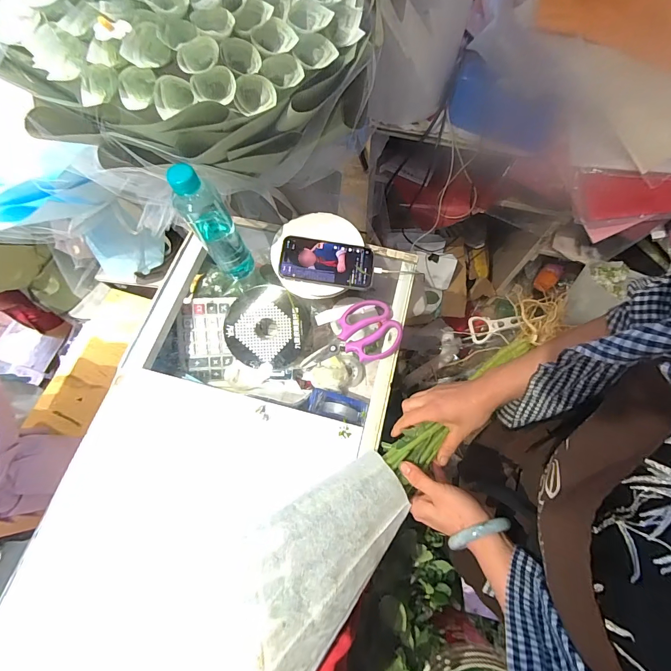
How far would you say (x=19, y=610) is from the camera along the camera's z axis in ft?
1.507

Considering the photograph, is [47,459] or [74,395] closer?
[47,459]

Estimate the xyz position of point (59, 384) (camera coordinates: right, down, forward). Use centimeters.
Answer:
(-83.5, 14.3, 111.9)

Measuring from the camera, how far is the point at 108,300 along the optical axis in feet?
4.015

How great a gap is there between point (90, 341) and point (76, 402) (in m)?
0.189

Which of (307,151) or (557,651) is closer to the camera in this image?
(557,651)

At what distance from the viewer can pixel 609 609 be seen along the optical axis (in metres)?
0.210

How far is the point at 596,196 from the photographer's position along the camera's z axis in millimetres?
665

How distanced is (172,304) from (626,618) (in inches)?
23.99

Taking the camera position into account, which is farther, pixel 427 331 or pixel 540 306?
pixel 427 331

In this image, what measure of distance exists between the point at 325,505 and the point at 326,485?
0.066 ft

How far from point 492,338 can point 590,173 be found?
0.570m

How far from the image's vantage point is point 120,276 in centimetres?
114.8

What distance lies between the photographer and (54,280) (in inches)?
47.73

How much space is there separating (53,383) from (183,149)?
1049 mm

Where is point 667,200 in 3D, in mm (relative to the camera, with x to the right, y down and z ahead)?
(655, -268, 638)

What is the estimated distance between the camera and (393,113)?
0.722 m

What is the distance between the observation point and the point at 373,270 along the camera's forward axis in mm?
553

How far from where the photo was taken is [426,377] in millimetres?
1199

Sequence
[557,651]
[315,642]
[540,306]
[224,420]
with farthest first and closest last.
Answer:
1. [540,306]
2. [224,420]
3. [315,642]
4. [557,651]

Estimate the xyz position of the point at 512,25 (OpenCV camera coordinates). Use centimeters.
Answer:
(35.3, -61.8, 63.6)

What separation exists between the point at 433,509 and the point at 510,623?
4.97 inches

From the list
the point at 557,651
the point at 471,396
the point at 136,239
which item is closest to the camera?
the point at 557,651
